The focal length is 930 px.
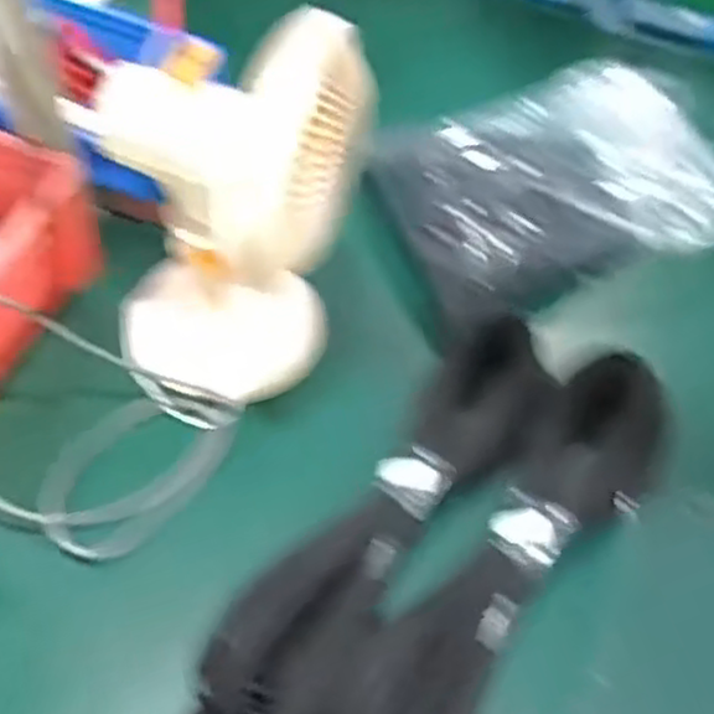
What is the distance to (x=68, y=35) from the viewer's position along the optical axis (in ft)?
3.374

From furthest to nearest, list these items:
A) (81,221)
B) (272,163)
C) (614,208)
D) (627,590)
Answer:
(614,208)
(81,221)
(627,590)
(272,163)

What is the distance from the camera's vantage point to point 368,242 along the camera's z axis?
0.978 metres

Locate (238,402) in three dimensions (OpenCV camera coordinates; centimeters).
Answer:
(-10.7, 4.1, 84.9)

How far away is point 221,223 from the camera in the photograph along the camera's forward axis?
0.700 metres

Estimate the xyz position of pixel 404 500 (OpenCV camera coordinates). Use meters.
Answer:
(0.039, 0.116, 0.751)

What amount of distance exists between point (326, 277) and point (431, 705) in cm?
46.4

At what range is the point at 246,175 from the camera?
26.71 inches

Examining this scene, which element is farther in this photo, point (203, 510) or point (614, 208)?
point (614, 208)

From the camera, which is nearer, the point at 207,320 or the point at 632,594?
the point at 632,594

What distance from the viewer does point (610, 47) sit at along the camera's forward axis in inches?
50.10

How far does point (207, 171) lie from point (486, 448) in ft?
1.054

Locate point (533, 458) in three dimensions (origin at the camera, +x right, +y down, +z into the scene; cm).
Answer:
(15.0, 8.6, 78.4)

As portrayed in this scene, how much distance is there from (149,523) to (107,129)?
322 mm

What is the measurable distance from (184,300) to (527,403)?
334mm

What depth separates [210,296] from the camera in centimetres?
88.7

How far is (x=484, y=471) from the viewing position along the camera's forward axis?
77.9 centimetres

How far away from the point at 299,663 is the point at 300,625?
0.029m

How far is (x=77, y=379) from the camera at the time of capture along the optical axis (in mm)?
875

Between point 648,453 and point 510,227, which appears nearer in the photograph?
point 648,453

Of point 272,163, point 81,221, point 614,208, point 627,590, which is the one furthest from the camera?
point 614,208

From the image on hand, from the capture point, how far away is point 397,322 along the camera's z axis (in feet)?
3.093

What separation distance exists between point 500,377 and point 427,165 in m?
0.262
